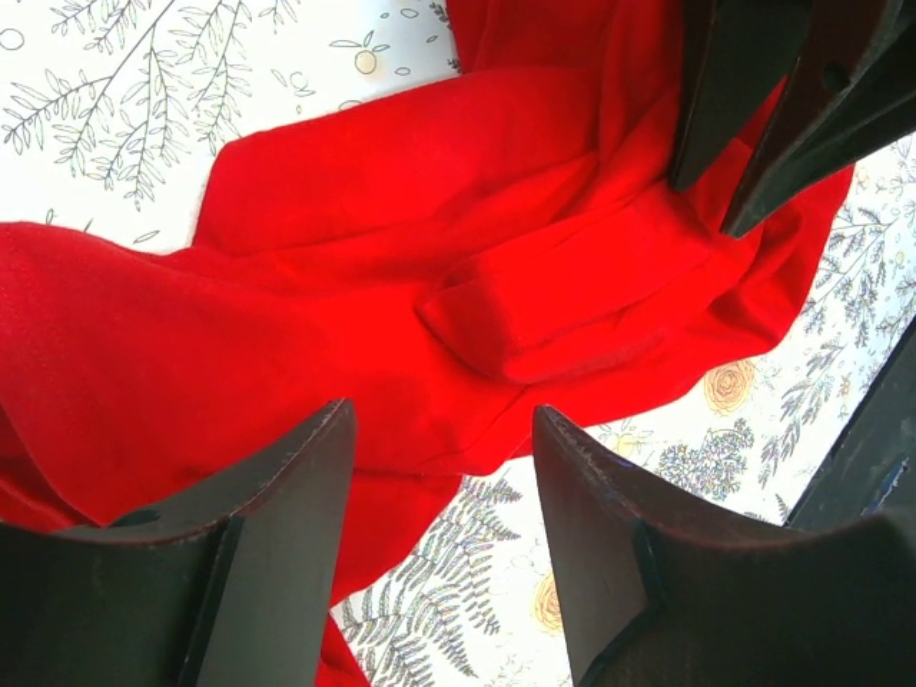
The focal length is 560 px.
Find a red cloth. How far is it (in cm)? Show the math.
Location: (465, 251)
Edge pixels: (314, 121), (488, 472)
Apparent size = sqrt((488 - 314)^2 + (472 - 121)^2) = 392 px
Actual size ≈ 13.7 cm
Depth = focal length * actual size / apparent size = 560 * 13.7 / 392 = 19.6 cm
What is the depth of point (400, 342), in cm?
18.0
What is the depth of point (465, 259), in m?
0.19
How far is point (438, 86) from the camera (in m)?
0.20
